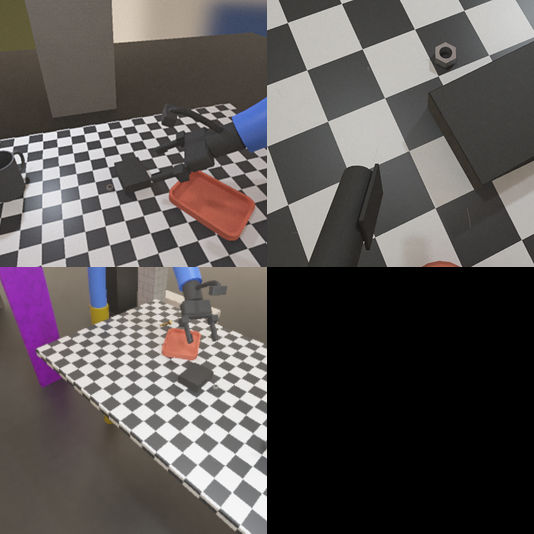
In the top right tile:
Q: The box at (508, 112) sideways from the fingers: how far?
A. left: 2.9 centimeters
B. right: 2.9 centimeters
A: B
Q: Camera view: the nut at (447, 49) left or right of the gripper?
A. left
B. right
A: A
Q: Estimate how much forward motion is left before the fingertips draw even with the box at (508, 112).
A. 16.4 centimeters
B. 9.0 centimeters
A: B
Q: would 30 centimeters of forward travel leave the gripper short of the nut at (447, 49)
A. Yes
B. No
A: B
